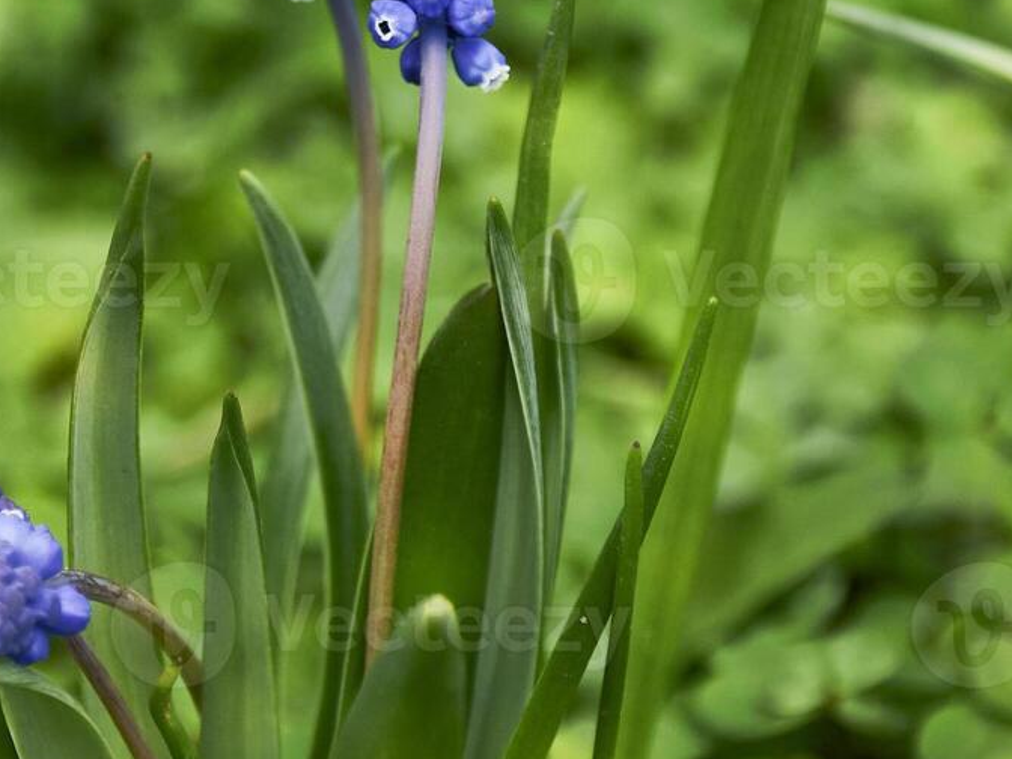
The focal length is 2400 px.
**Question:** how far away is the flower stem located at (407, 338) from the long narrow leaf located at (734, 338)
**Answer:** roughly 0.062 m

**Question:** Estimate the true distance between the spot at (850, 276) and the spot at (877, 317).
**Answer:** roughly 0.014 m

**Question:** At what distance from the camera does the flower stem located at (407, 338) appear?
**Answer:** roughly 0.319 m

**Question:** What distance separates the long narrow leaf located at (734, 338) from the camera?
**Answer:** roughly 0.356 m

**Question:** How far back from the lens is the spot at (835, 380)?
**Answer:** roughly 0.496 m

